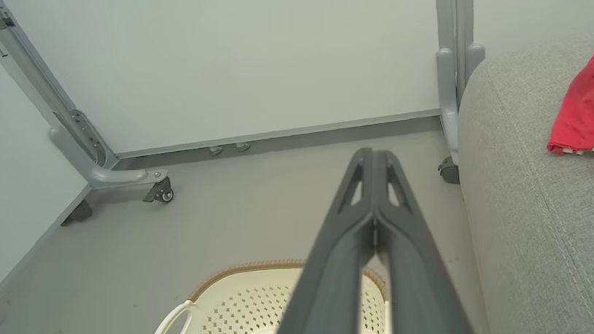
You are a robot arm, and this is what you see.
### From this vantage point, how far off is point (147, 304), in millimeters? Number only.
791

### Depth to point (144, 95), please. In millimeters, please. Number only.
985

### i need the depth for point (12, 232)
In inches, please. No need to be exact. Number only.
34

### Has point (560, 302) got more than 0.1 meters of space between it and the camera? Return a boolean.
true

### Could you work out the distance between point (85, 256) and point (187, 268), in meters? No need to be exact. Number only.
0.31

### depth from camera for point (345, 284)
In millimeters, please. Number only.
68

